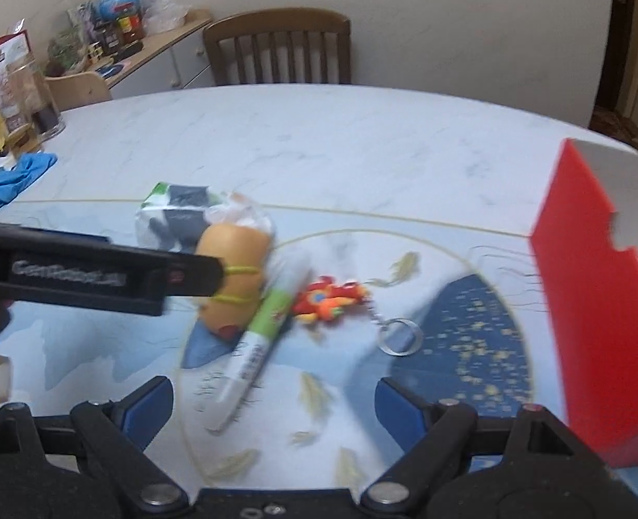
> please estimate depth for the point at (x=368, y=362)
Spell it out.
Twenty-four centimetres.
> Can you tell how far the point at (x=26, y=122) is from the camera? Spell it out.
Fifty-two centimetres.
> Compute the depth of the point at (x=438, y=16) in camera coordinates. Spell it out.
Ninety-four centimetres.
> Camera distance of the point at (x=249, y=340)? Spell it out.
Twenty-four centimetres.
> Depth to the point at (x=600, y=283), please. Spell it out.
Nineteen centimetres.
